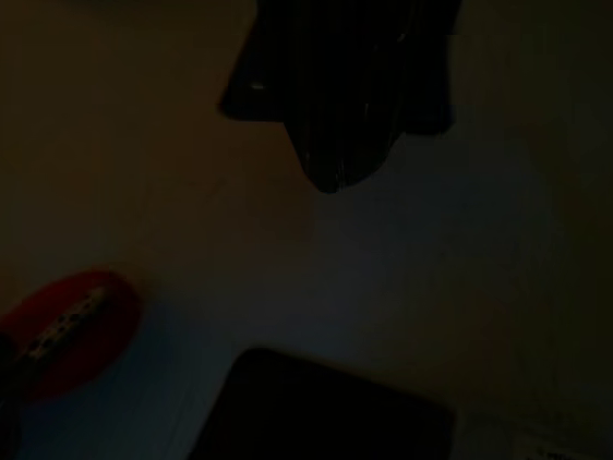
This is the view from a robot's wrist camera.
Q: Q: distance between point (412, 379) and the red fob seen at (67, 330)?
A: about 98 millimeters
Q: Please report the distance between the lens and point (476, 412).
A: about 109 millimeters
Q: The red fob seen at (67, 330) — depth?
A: about 122 millimeters
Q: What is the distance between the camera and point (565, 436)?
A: about 103 millimeters
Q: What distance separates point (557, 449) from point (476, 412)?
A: about 19 millimeters
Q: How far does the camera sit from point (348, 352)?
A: about 125 millimeters
